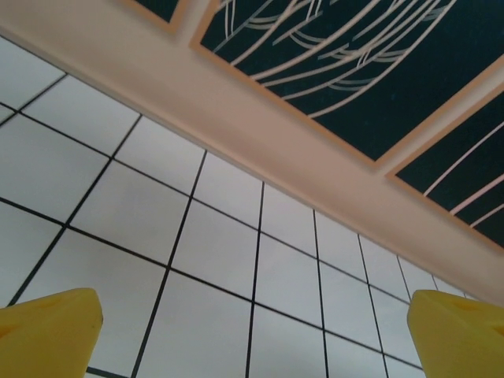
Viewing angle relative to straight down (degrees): 53
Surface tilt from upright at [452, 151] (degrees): 1
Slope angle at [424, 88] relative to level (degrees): 89
